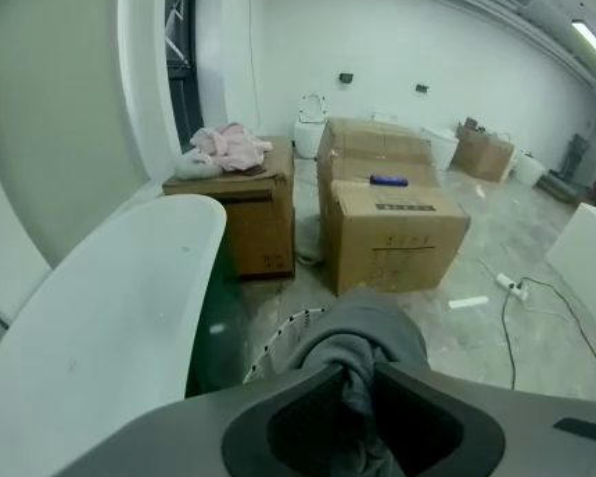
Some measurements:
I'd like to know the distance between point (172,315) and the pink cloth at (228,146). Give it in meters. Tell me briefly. Measured in 3D, the distance from point (172,315) to the pink cloth at (228,146) is 0.73 m.
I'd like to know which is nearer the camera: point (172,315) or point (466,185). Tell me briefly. Weighing point (172,315) against point (466,185) for camera distance, the nearer is point (172,315).
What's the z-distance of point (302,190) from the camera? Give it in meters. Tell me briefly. The depth of point (302,190) is 2.03 m.
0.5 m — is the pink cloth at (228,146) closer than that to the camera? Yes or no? no
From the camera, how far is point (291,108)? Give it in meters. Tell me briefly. The camera sees point (291,108) at a depth of 2.97 m.
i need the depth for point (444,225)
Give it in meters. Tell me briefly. The estimated depth of point (444,225) from the camera is 0.70 m.
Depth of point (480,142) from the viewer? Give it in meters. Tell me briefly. Relative to the camera, point (480,142) sits at a depth of 2.26 m.
